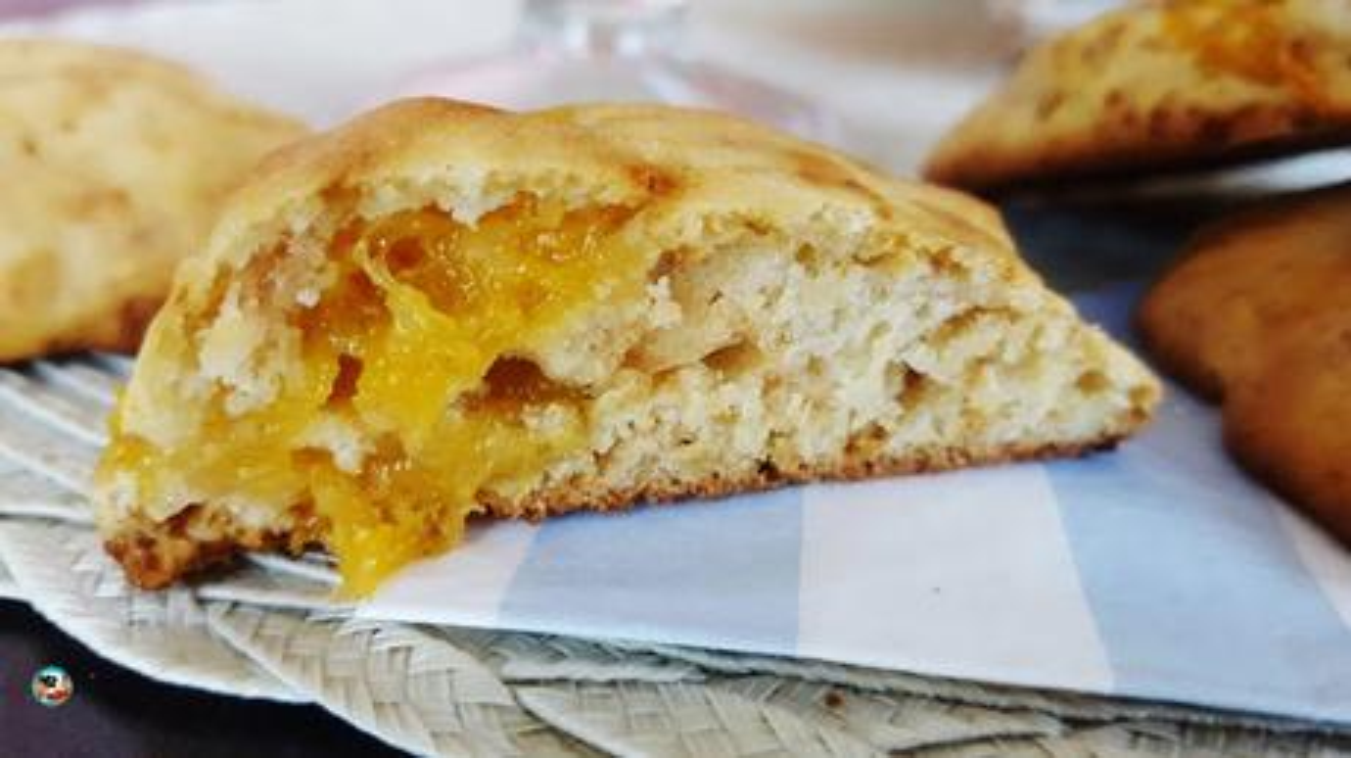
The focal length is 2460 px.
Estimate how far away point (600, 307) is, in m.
0.20
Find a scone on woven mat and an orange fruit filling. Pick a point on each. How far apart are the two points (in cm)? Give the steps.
Scone on woven mat: at (574, 339), depth ~ 20.1 cm
Orange fruit filling: at (412, 380), depth ~ 19.7 cm
Offset across the image ~ 1.3 cm
Depth offset = 20.1 - 19.7 = 0.4 cm
Distance = sqrt(offset across the image**2 + depth offset**2) = sqrt(1.3**2 + 0.4**2) = 1.4 cm
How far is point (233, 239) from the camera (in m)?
0.19
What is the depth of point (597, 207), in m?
0.20
